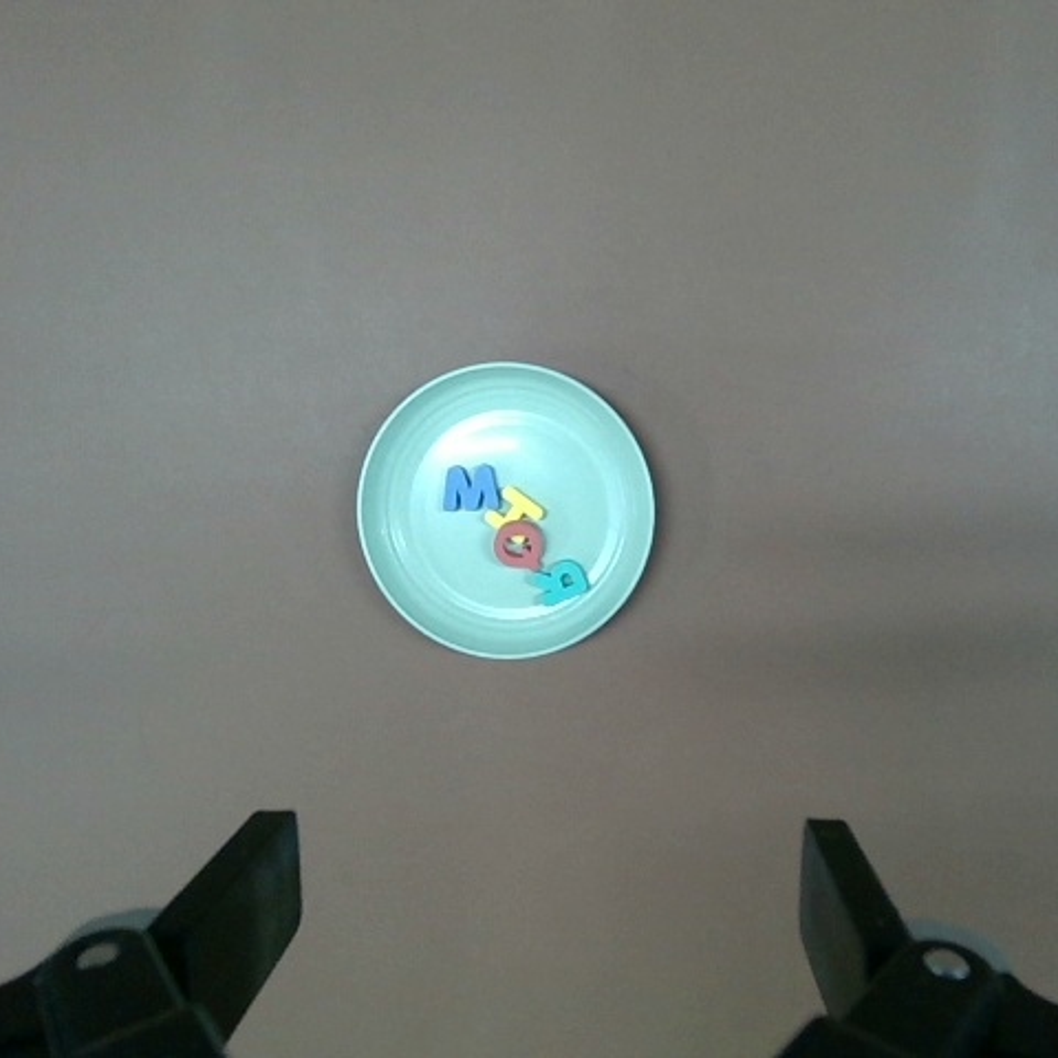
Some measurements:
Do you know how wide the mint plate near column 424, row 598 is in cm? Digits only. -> 20.0
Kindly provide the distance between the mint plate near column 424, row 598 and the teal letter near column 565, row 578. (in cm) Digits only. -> 9.9
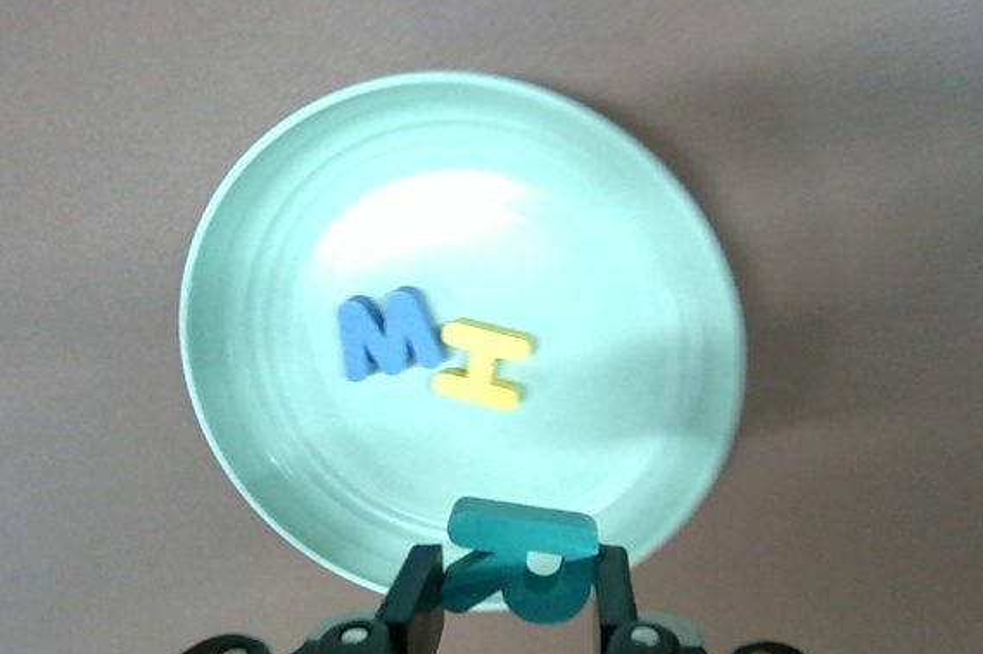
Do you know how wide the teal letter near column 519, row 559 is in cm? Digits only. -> 2.8
